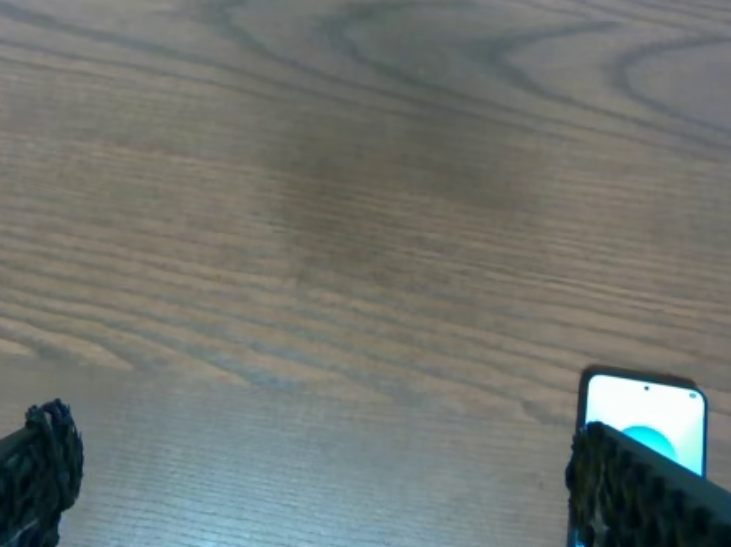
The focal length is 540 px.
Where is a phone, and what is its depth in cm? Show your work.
Location: (649, 405)
Opposite edges: (579, 382), (705, 432)
Apparent size = √((705 - 579)² + (432 - 382)²) = 136 px
Real size ≈ 7.8 cm
Distance = focal length · real size / apparent size = 540 · 7.8 / 136 = 31.0 cm
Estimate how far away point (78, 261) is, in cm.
34.2
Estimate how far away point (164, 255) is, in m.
0.345
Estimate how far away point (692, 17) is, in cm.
39.0
